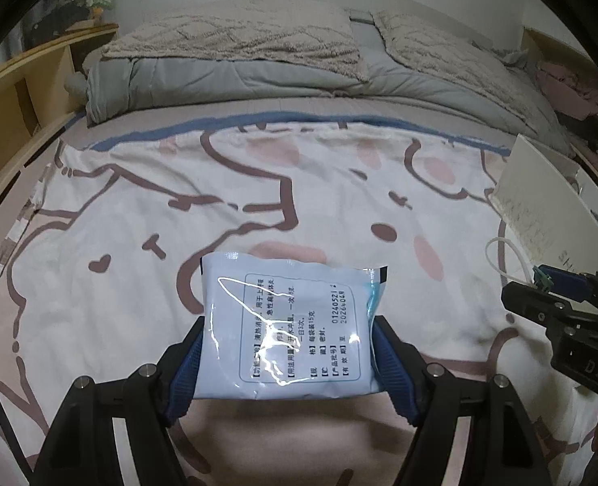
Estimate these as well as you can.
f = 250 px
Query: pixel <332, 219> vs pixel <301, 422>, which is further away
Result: Pixel <332, 219>, by depth.
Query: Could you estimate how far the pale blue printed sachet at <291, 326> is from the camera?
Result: Somewhere near 9.9 cm.
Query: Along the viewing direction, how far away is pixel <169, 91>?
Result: About 43.2 cm from the camera.
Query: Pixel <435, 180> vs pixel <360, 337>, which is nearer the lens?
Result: It's pixel <360, 337>.
